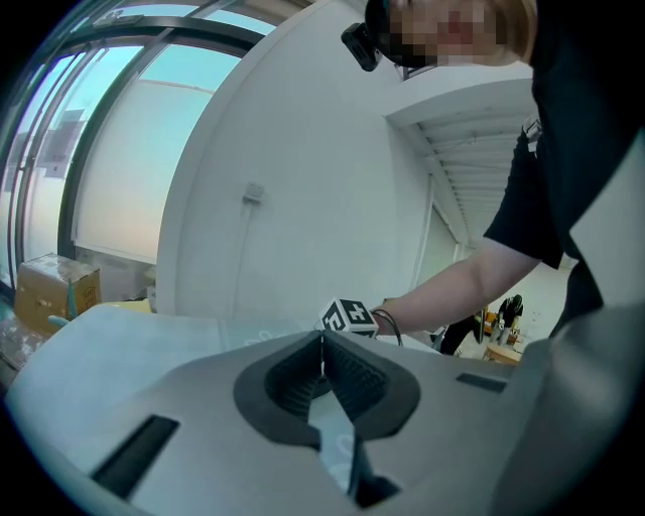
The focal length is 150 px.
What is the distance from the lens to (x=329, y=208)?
36.41 inches

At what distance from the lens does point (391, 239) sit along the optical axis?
1370mm

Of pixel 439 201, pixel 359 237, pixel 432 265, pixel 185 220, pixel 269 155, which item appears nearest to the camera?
pixel 185 220

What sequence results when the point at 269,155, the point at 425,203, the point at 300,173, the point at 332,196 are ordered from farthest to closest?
the point at 425,203 > the point at 332,196 > the point at 300,173 > the point at 269,155

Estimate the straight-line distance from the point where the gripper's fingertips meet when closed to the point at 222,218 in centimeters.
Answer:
72.3

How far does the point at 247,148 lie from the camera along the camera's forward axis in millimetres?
605

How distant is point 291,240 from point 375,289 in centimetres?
93.9

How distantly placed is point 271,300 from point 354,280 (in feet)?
2.101

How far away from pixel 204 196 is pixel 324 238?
0.681 meters

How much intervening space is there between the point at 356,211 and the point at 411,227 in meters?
0.938

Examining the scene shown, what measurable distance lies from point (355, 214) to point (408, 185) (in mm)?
917

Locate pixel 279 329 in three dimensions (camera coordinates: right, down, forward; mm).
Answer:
(-150, 257, 494)

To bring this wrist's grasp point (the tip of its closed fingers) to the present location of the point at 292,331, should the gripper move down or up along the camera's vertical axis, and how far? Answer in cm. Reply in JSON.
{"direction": "down", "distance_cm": 21.5}

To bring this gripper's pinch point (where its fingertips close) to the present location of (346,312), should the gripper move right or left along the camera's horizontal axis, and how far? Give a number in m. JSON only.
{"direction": "right", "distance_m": 0.028}

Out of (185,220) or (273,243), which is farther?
(273,243)

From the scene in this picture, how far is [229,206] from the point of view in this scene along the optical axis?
62.1 cm

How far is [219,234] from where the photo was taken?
2.023 feet

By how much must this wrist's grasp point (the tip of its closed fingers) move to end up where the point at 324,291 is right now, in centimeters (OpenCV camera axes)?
(0.2, 18.9, 90.4)

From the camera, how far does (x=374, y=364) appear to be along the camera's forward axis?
0.209ft

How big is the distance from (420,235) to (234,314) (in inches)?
83.27

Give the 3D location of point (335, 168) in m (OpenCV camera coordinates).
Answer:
(0.081, -0.563, 0.899)

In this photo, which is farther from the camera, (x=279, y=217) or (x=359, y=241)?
(x=359, y=241)

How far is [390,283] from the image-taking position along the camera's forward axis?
4.921 ft

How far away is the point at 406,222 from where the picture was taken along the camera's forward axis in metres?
1.499

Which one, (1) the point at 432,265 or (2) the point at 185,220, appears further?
(1) the point at 432,265

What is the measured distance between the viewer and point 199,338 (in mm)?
316

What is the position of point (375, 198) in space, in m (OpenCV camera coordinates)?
(0.428, -0.472, 1.153)
